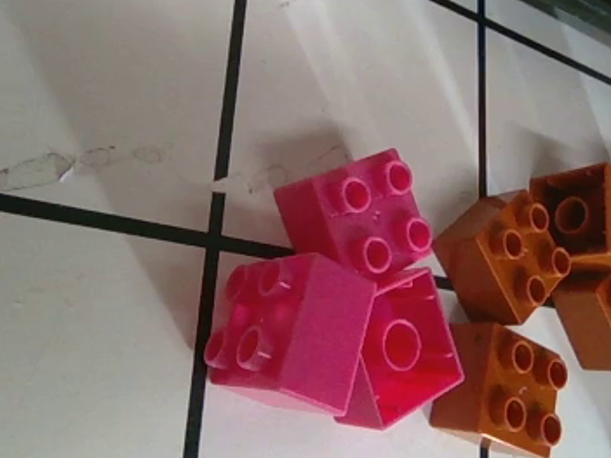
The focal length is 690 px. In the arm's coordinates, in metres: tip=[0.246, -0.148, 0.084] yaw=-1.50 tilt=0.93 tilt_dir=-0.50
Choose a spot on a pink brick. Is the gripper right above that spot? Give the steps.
Pink brick: pixel (286, 347)
Where the gripper would land: (108, 388)
Offset right in the image ≈ 0.028 m
Offset up in the image ≈ 0.009 m
Image right, in the arm's axes = (cos(yaw), sin(yaw)) = (cos(-1.50), sin(-1.50)) = (0.071, -0.997)
Image up, in the arm's axes = (-sin(yaw), cos(yaw)) = (0.997, 0.071)
Move = offset right * image right + offset up * image up = 0.028 * (0.071, -0.997) + 0.009 * (0.997, 0.071) = (0.011, -0.027) m
New position = tip + move = (0.246, -0.148) + (0.011, -0.027) = (0.257, -0.175) m
Length of the move = sqrt(0.011^2 + (-0.027)^2) = 0.029 m
Lined up (within 0.02 m)? 0.029 >= 0.02, so no
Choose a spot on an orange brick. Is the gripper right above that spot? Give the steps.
Orange brick: pixel (502, 260)
Where the gripper would land: (108, 388)
Offset right in the image ≈ 0.112 m
Offset up in the image ≈ 0.035 m
Image right, in the arm's axes = (cos(yaw), sin(yaw)) = (cos(-1.50), sin(-1.50)) = (0.071, -0.997)
Image up, in the arm's axes = (-sin(yaw), cos(yaw)) = (0.997, 0.071)
Move = offset right * image right + offset up * image up = 0.112 * (0.071, -0.997) + 0.035 * (0.997, 0.071) = (0.043, -0.109) m
New position = tip + move = (0.246, -0.148) + (0.043, -0.109) = (0.289, -0.257) m
Length of the move = sqrt(0.043^2 + (-0.109)^2) = 0.117 m
Lined up (within 0.02 m)? 0.117 >= 0.02, so no
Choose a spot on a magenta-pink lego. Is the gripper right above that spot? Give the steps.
Magenta-pink lego: pixel (350, 215)
Where the gripper would land: (108, 388)
Offset right in the image ≈ 0.053 m
Offset up in the image ≈ 0.042 m
Image right, in the arm's axes = (cos(yaw), sin(yaw)) = (cos(-1.50), sin(-1.50)) = (0.071, -0.997)
Image up, in the arm's axes = (-sin(yaw), cos(yaw)) = (0.997, 0.071)
Move = offset right * image right + offset up * image up = 0.053 * (0.071, -0.997) + 0.042 * (0.997, 0.071) = (0.046, -0.050) m
New position = tip + move = (0.246, -0.148) + (0.046, -0.050) = (0.292, -0.198) m
Length of the move = sqrt(0.046^2 + (-0.050)^2) = 0.068 m
Lined up (within 0.02 m)? 0.068 >= 0.02, so no
